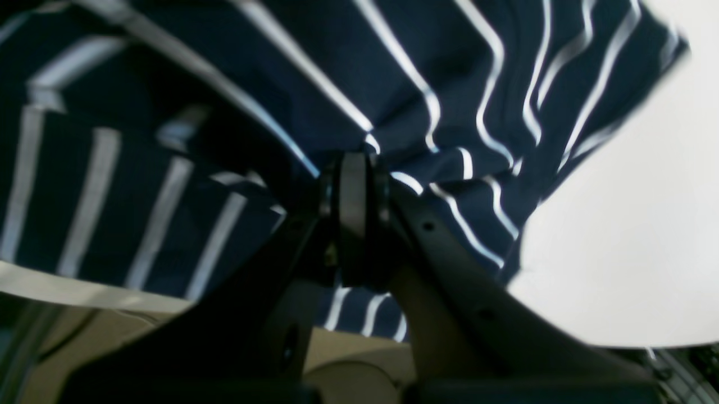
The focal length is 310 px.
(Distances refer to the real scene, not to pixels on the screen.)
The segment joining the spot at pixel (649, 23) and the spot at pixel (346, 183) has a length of one hundred ninety-five millimetres.
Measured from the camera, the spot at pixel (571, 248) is two hundred forty-six millimetres away.
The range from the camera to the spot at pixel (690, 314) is three hundred sixty-five millimetres.
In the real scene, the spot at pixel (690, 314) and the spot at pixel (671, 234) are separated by one hundred eighty millimetres, point to point.
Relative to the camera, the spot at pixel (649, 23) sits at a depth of one hundred sixty-three millimetres.
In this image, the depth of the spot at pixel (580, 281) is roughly two hundred seventy-one millimetres.
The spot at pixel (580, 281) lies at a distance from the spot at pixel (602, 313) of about seventy-four millimetres.
